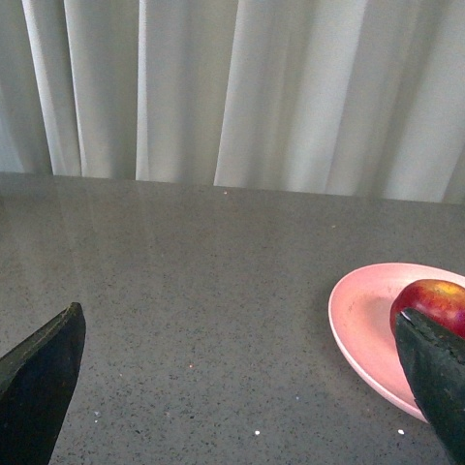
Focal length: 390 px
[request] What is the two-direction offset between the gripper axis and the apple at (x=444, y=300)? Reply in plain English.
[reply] To center the apple at (x=444, y=300) on the tool axis, the gripper moves 219 mm to the right and 161 mm down.
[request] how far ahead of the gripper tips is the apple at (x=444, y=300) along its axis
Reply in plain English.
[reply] The approach-axis offset between the TCP and the apple at (x=444, y=300) is 204 mm.
